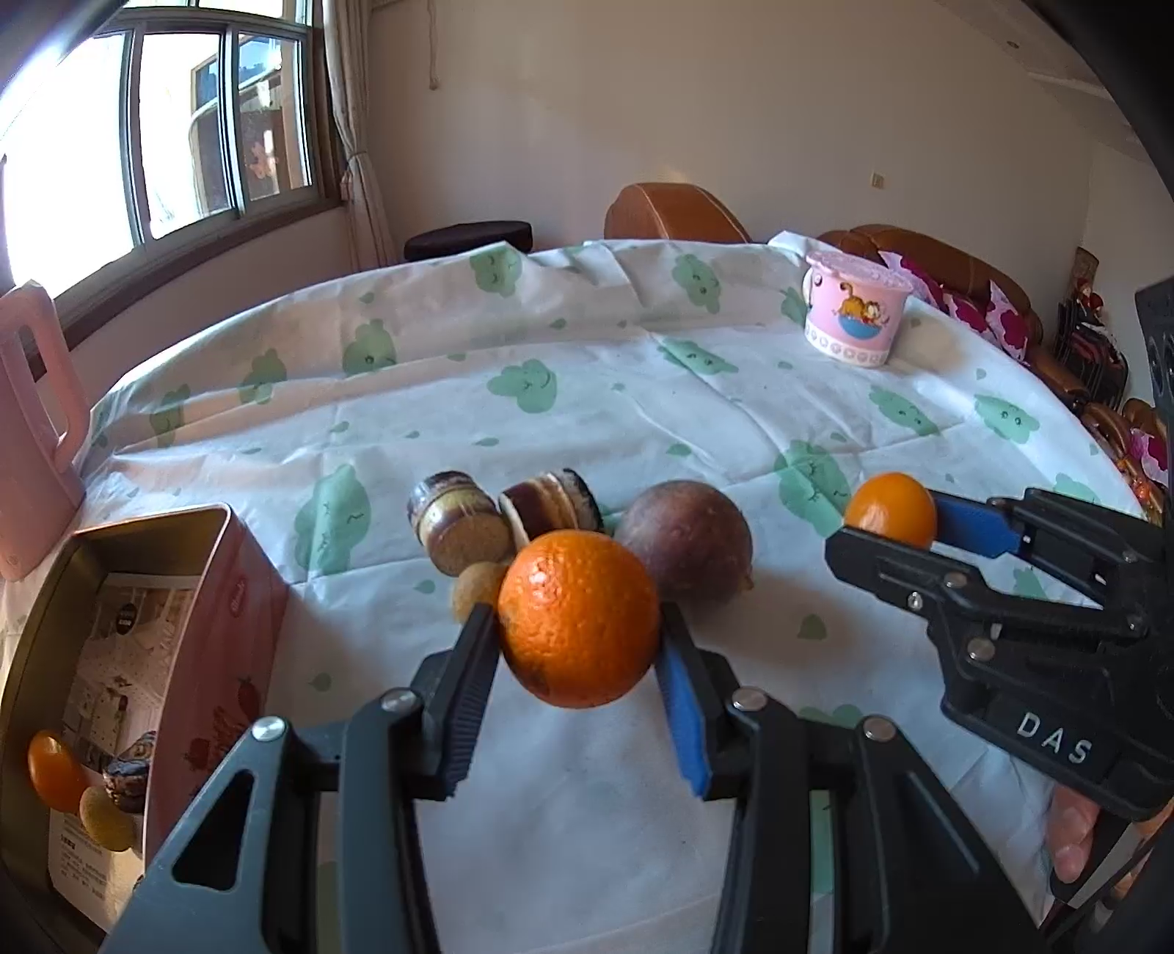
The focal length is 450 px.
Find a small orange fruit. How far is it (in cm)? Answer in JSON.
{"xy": [577, 601], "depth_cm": 9.7}
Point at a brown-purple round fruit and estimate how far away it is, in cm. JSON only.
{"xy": [687, 531], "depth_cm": 13.3}
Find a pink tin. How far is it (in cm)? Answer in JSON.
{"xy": [853, 296], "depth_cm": 28.6}
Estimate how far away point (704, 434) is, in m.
0.24
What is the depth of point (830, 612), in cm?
15.3
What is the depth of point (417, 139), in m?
1.65
